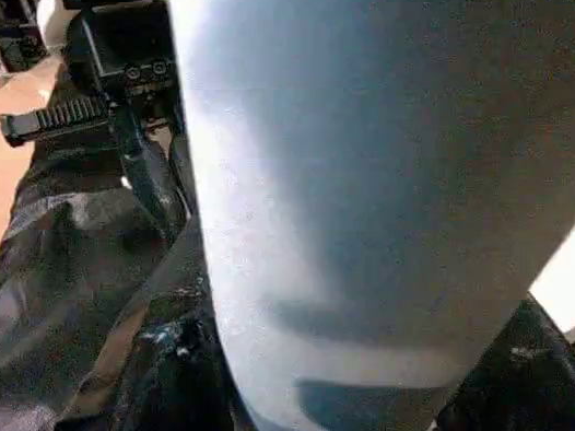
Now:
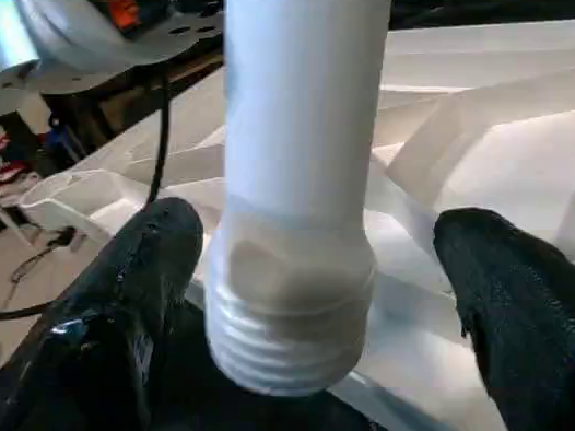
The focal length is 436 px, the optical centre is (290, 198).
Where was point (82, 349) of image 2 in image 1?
on the gripper
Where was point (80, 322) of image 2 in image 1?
on the gripper
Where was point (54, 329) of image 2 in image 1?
on the gripper
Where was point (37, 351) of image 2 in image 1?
on the gripper
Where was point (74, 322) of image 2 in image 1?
on the gripper
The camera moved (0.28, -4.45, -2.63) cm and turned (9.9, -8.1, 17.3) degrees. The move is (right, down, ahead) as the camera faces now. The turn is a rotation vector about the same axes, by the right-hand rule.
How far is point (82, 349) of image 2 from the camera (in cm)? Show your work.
In image 1: it moves with the camera, so can't triangulate
Depth by eye ≈ 6.1 cm
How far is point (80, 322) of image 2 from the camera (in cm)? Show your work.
In image 1: it moves with the camera, so can't triangulate
Depth by eye ≈ 6.2 cm
